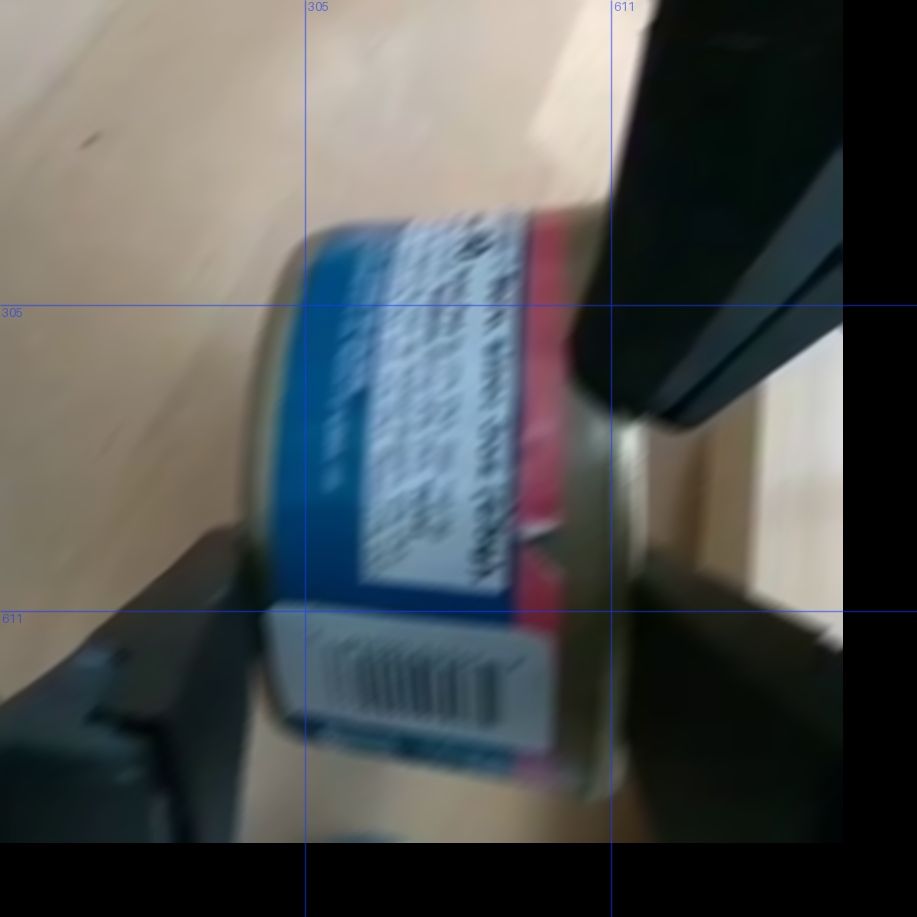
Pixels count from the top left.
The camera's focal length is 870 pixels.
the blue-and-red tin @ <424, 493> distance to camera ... 9.2 cm
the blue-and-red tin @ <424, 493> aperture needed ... 4.3 cm
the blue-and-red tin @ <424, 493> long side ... 6.6 cm
